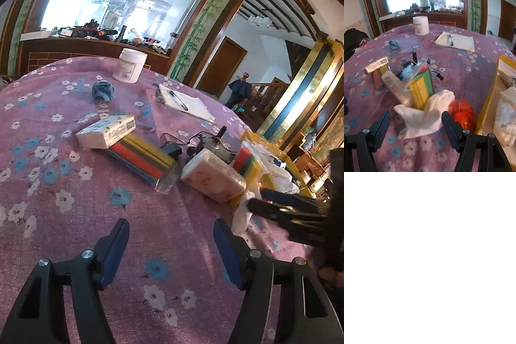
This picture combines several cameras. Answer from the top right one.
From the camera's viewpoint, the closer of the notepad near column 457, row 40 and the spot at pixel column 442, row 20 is the notepad near column 457, row 40.
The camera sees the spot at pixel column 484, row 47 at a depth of 0.383 metres.
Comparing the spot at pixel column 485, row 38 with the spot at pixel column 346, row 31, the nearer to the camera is the spot at pixel column 485, row 38.
